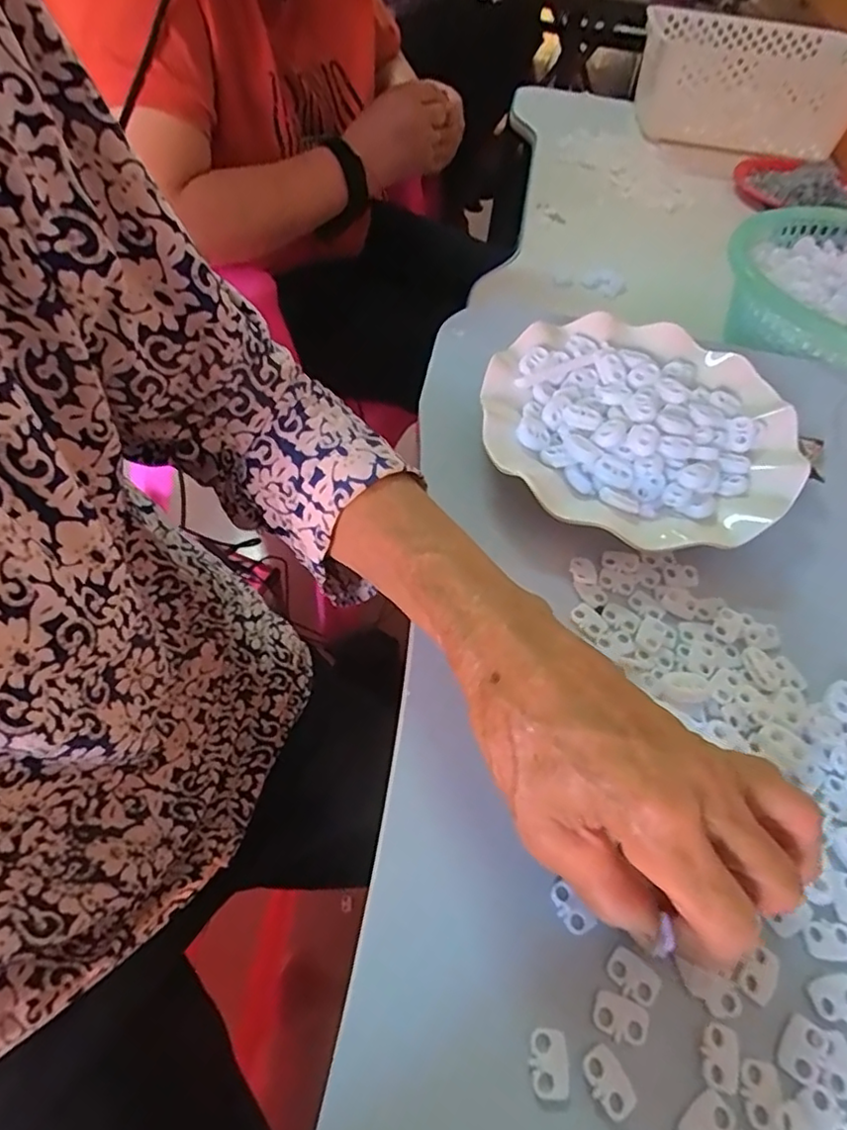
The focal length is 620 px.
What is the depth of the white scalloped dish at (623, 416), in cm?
36.8
